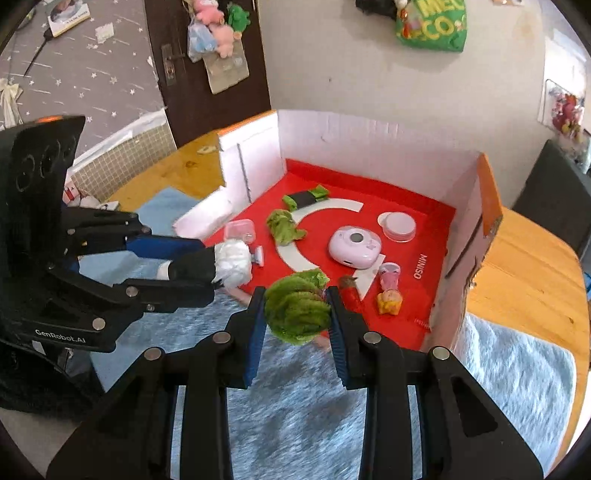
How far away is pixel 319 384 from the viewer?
5.95 inches

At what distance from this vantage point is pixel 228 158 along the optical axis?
0.25 metres

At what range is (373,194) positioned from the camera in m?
0.29

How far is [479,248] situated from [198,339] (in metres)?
0.25

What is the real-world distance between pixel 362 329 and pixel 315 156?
0.887 ft

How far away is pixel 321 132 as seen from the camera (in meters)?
0.28

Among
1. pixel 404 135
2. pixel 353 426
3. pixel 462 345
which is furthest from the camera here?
pixel 404 135

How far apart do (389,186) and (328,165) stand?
0.09 metres

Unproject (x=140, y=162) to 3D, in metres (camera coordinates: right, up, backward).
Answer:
(-0.805, 0.396, -0.953)

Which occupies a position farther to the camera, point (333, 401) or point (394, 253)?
point (394, 253)

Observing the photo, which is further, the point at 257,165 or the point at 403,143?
the point at 257,165

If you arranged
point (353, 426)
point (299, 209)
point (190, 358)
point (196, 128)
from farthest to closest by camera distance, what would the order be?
point (196, 128)
point (299, 209)
point (353, 426)
point (190, 358)

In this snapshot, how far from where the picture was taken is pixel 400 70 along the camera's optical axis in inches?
33.73

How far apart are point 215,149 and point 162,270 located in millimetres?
441

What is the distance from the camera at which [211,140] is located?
1.775 feet

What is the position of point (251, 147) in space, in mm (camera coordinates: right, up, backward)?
(-56, 117, -274)

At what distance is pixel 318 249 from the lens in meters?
0.24

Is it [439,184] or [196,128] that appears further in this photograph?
[196,128]

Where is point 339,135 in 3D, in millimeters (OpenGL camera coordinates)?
(56, 131, -269)

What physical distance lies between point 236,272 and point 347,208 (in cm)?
19.6

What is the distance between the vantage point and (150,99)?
2.729 ft

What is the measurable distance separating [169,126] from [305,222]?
1163 mm

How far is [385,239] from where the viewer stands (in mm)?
244
